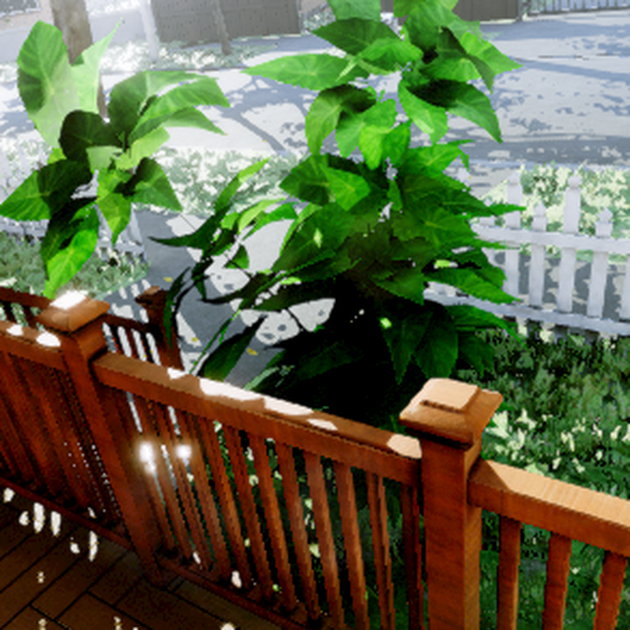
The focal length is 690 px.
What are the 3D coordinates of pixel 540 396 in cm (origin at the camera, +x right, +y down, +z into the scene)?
(139, 52, 428)

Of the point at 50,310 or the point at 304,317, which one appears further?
the point at 304,317

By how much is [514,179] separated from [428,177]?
2.54 metres

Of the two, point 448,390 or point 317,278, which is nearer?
point 448,390

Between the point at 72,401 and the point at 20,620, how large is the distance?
83 centimetres

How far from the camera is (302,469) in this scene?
9.96 ft

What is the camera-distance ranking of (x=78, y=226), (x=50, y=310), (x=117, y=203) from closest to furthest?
(x=50, y=310)
(x=78, y=226)
(x=117, y=203)

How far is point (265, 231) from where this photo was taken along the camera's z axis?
7.80 m

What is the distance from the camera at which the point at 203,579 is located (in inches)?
83.3

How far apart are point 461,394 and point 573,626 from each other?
2.16 metres

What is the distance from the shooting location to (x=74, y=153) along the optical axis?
275 cm

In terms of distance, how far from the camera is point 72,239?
2980mm

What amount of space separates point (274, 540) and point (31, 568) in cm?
120

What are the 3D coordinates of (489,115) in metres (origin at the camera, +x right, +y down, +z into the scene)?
(0.84, -0.96, 3.50)

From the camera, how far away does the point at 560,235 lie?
4.66 meters

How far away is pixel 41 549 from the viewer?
2.54 meters

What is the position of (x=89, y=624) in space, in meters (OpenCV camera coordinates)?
(-0.76, 1.04, 2.20)

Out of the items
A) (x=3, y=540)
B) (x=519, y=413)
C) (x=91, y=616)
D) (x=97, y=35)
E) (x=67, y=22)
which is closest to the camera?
(x=91, y=616)

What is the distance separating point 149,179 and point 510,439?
249 cm

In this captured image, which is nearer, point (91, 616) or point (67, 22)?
point (91, 616)

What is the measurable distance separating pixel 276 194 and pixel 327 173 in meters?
6.70

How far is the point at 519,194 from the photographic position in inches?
185

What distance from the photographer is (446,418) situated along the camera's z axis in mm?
1229
